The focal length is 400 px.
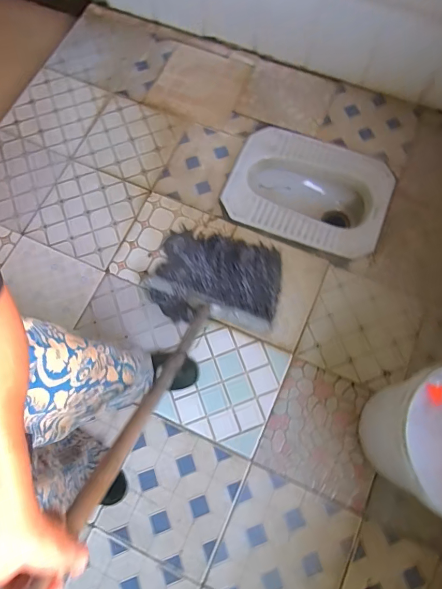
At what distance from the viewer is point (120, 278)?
46.82 inches

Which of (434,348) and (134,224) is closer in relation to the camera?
(434,348)

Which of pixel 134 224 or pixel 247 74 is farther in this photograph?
pixel 247 74

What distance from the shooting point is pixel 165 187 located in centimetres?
128.8

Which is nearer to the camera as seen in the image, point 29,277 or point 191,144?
point 29,277

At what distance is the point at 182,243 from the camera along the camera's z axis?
117.6 cm

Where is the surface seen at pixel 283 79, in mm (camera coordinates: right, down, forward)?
(225, -767, 1429)

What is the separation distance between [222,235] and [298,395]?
513 mm

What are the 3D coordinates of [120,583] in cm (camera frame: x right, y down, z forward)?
(-23.8, 68.7, 94.9)

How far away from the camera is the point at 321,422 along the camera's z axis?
1052 millimetres

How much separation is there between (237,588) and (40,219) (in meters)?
1.159

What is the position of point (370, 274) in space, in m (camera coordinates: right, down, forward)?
(0.439, -0.058, 1.171)

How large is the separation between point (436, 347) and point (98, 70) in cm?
144.0

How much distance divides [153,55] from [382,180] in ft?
3.115

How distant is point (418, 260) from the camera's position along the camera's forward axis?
1168 millimetres

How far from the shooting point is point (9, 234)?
48.86 inches

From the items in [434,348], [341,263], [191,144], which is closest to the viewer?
[434,348]

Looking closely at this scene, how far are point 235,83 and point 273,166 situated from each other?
37.6 centimetres

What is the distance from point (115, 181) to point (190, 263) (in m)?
0.407

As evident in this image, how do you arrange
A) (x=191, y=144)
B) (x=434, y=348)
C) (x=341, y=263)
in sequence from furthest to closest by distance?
(x=191, y=144) → (x=341, y=263) → (x=434, y=348)

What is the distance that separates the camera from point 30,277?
1191mm

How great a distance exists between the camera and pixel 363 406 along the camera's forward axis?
1.053 meters

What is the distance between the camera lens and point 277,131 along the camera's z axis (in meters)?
1.355
